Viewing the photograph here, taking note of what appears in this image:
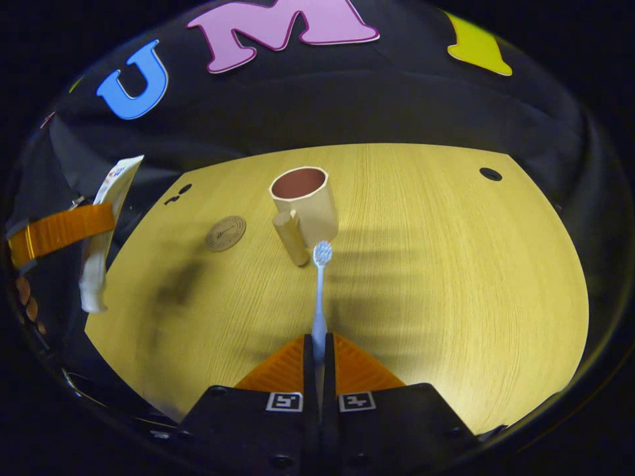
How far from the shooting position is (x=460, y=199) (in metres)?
0.32

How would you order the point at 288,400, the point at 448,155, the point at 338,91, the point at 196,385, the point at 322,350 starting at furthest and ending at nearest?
the point at 448,155 > the point at 338,91 > the point at 196,385 > the point at 322,350 > the point at 288,400

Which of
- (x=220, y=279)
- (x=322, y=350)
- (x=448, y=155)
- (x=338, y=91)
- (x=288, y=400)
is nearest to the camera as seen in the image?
(x=288, y=400)

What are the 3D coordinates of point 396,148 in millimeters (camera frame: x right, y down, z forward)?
(200, -258, 471)

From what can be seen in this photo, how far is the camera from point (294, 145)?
0.54 metres

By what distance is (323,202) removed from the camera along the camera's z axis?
26.4cm

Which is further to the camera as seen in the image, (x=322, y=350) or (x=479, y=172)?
(x=479, y=172)

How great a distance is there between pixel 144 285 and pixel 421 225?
0.56 meters

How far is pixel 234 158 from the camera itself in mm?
610

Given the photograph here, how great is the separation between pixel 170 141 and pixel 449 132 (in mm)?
803

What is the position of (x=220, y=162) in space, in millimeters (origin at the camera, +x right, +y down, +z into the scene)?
(-329, -295, 634)

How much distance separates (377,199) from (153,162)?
803 mm

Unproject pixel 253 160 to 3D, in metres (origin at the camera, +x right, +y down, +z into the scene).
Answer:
(-0.196, -0.271, 0.595)

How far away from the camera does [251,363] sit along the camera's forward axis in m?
0.21

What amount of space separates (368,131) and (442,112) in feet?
0.65

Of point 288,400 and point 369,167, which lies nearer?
point 288,400

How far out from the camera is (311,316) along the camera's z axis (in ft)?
0.81

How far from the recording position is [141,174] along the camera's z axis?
0.60 metres

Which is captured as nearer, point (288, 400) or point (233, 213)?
point (288, 400)

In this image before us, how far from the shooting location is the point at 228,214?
42.9 centimetres

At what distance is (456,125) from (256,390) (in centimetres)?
60.5

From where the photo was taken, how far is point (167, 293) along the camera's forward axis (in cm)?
31.9

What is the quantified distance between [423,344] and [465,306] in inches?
2.98
